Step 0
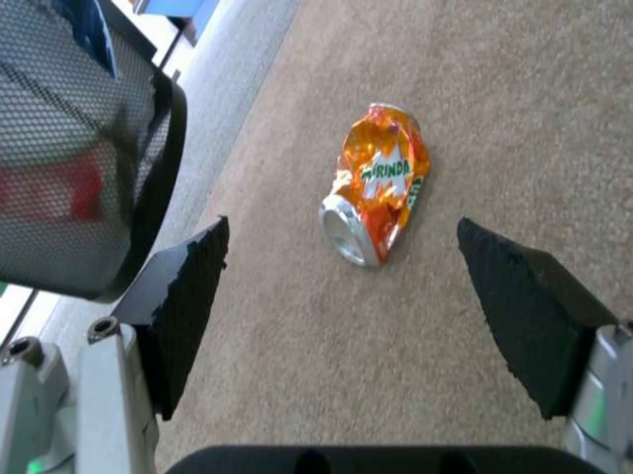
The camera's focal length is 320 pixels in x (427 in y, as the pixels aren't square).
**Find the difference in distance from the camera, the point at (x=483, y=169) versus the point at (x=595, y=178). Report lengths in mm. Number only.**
58

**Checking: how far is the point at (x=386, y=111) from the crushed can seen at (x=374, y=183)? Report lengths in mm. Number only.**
47

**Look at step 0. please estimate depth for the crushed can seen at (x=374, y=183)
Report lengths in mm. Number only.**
281

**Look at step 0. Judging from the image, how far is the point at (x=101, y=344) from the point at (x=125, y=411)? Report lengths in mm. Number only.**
19

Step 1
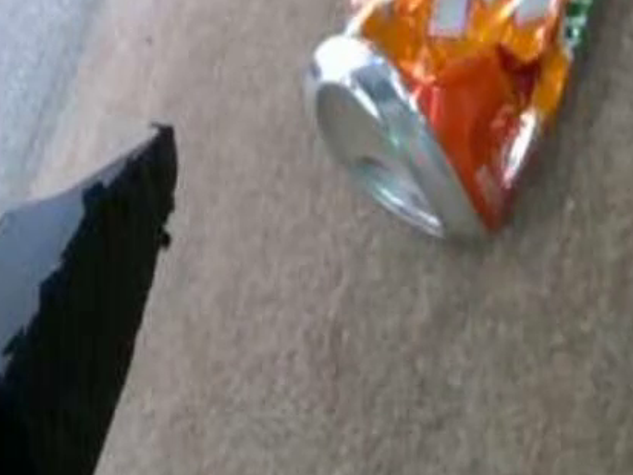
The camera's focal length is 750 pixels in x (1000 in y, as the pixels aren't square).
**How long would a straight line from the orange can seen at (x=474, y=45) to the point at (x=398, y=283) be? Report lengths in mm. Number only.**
66

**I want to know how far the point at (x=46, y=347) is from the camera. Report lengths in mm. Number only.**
95

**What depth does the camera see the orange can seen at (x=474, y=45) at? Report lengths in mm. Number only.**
206

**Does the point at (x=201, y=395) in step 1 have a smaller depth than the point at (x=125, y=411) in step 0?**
No

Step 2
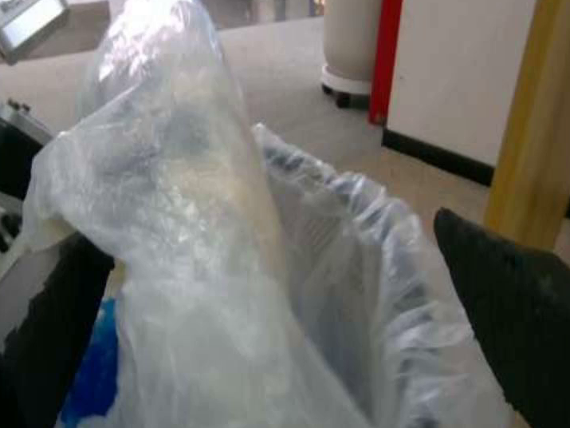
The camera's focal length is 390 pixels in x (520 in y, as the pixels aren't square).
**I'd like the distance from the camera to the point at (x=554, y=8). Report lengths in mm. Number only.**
431

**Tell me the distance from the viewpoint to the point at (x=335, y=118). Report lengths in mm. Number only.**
1680

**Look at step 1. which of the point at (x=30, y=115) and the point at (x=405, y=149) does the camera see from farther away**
point at (x=30, y=115)

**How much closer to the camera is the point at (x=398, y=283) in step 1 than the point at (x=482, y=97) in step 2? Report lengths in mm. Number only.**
903

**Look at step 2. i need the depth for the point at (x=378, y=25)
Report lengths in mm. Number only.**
1625

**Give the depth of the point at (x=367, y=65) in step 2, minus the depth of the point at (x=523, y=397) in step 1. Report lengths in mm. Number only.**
1510

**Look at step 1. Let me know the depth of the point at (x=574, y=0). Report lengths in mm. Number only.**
194

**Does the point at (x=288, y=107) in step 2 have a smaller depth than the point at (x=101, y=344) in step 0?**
No

